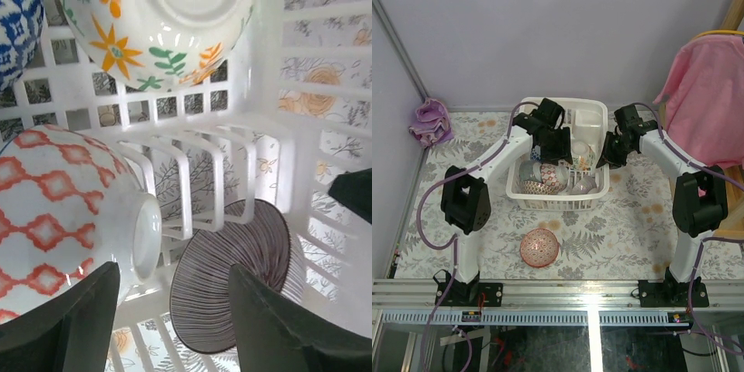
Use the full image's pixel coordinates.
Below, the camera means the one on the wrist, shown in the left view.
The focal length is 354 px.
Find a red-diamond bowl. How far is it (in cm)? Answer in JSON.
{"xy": [52, 218], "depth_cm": 14.6}
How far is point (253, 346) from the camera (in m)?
0.103
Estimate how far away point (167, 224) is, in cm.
28.0
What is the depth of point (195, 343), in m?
0.236
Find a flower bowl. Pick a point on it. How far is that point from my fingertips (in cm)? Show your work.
Where the fingertips would meet: pixel (171, 267), depth ≈ 14.9 cm
Flower bowl: pixel (151, 36), depth ≈ 17.5 cm
Forward = object depth − fingertip depth = 17.5 − 14.9 = 2.6 cm
Right of the fingertips ≈ -1.1 cm
Down from the fingertips ≈ -11.2 cm
Distance = √(forward² + right² + down²) = √(2.6² + (-1.1)² + (-11.2)²) = 11.6 cm
